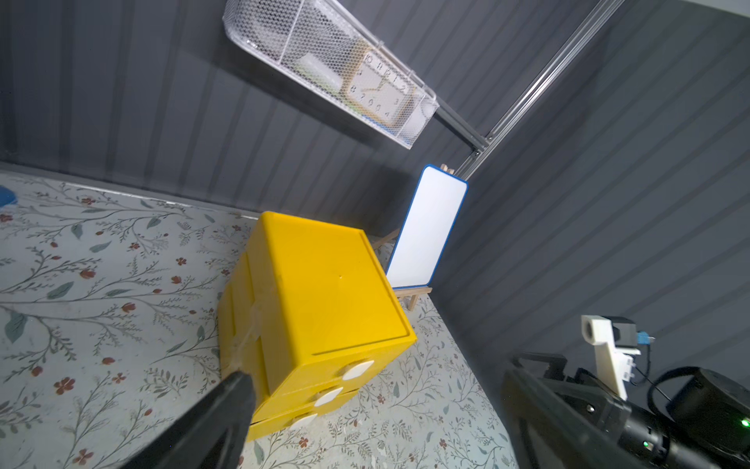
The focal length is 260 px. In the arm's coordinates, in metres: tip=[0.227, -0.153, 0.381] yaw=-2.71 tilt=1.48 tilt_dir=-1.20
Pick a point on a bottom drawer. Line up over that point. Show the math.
Bottom drawer: pixel (300, 416)
Where the gripper would land: below the picture
Error right in the picture ≈ 0.079 m
Error up in the picture ≈ 0.133 m
Picture right, in the arm's axes = (cos(yaw), sin(yaw)) = (cos(-2.71), sin(-2.71)) = (-0.908, -0.418)
Picture up, in the arm's axes = (-sin(yaw), cos(yaw)) = (0.418, -0.908)
Move = error right · picture right + error up · picture up = 0.079 · (-0.908, -0.418) + 0.133 · (0.418, -0.908) = (-0.016, -0.154) m
Target = tip + move = (0.227, -0.153) + (-0.016, -0.154) = (0.211, -0.307) m
Distance to move = √((-0.016)² + (-0.154)²) = 0.155 m
Lined up to begin with (within 0.02 m)? 0.155 ≥ 0.02, so no
